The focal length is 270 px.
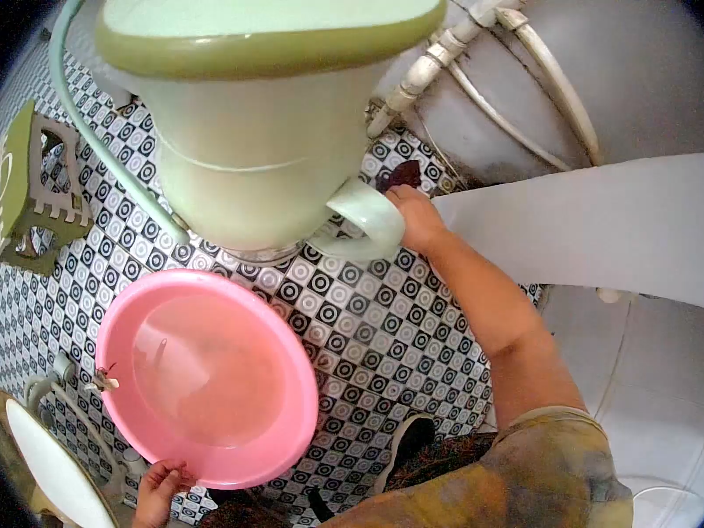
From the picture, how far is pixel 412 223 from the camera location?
36.8cm

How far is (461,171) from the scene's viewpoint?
1.706 ft

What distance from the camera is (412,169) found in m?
0.463

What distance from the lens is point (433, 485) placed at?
6.47 inches

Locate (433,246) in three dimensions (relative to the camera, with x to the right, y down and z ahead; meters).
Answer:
(0.107, -0.024, 0.347)

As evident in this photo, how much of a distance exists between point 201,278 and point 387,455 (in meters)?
0.500

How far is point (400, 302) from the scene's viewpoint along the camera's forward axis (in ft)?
1.580

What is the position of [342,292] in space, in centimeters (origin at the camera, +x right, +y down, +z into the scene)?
(-1.6, 4.8, 44.9)

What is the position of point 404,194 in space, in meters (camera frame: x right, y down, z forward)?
(0.079, -0.106, 0.401)

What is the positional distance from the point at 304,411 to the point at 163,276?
0.273 metres

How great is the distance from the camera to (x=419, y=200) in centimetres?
38.3

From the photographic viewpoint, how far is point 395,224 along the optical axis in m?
0.157

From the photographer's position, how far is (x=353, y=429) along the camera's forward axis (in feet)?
1.478

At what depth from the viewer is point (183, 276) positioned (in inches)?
11.90
